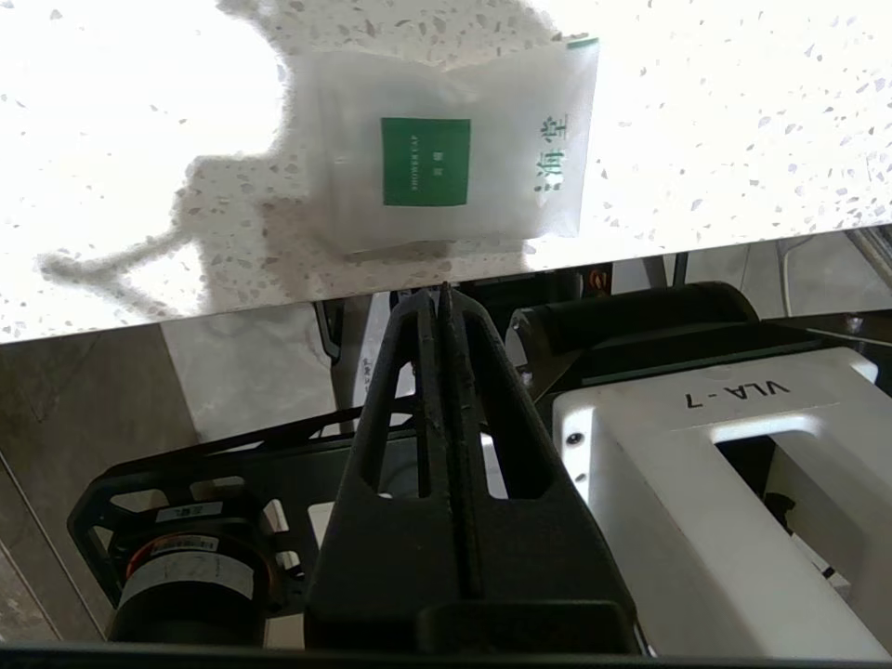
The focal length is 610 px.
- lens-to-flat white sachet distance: 0.193 m
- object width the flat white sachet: 0.054 m
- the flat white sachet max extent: 0.090 m
